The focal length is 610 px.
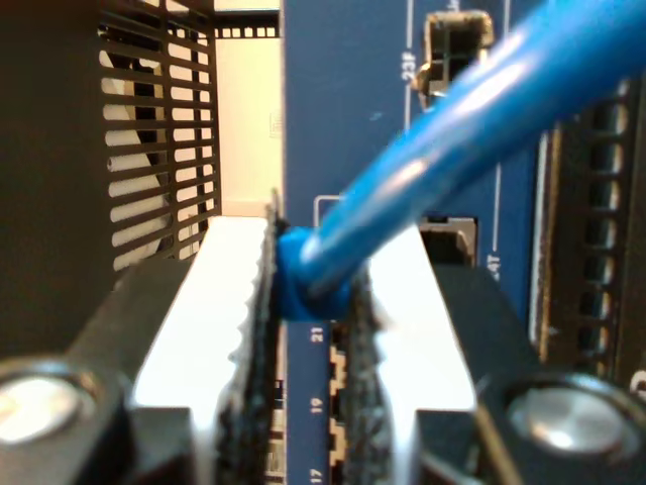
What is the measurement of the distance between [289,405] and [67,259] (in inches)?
9.43

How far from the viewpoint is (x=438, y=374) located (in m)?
0.07

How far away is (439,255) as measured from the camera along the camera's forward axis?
0.12m

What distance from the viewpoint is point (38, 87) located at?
30.1cm

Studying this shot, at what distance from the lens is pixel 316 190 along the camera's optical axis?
115 mm

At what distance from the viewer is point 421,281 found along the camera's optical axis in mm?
89

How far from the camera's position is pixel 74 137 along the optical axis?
0.33 m

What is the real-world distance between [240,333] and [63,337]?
0.29 meters

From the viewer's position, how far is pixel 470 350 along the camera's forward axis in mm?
74

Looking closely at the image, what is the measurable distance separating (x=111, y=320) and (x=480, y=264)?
6.7 cm

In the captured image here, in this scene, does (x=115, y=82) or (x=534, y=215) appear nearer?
(x=534, y=215)

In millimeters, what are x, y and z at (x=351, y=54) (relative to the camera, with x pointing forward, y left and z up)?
(109, -4, 33)

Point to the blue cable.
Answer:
(475, 131)

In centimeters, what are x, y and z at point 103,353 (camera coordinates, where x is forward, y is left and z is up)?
(7.2, 2.6, -1.3)

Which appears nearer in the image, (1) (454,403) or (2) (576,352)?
(1) (454,403)

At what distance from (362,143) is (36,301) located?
256 millimetres

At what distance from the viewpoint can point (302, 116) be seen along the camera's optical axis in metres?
0.11
